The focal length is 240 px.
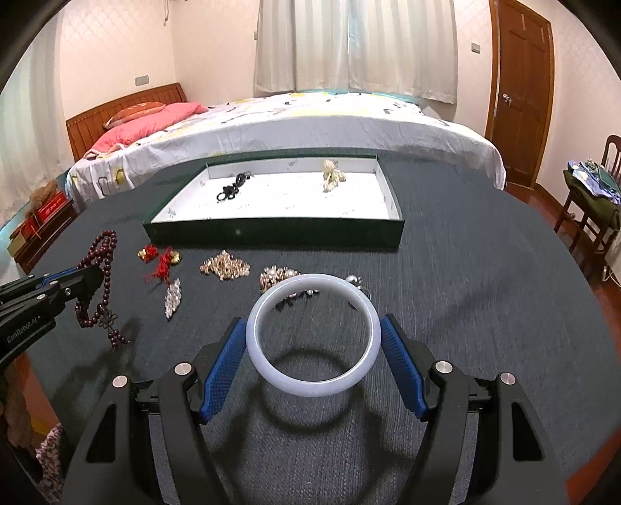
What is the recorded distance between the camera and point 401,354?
87 mm

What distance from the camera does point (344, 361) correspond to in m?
0.162

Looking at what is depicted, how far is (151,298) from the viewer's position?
0.695ft

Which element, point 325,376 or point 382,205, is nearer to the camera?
point 325,376

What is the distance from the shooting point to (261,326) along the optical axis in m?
0.118

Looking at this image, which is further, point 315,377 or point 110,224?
point 110,224

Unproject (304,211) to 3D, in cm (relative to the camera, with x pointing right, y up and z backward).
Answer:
(-1.2, 6.5, -31.1)

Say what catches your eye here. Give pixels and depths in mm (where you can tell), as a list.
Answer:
- white jade bangle (313, 383)
- crystal clip (173, 297): 204 mm

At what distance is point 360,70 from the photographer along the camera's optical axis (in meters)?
1.389

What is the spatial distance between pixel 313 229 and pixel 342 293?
0.418 feet

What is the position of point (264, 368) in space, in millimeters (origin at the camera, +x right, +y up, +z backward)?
(-23, -49, -100)

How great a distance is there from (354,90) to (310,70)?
1.262ft

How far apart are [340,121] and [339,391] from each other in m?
0.614

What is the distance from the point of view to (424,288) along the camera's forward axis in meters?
0.207

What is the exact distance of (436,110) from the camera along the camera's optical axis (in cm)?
151.8

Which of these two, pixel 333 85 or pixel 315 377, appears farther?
pixel 333 85

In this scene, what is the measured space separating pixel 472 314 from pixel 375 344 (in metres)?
0.135

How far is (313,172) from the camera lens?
0.409 m
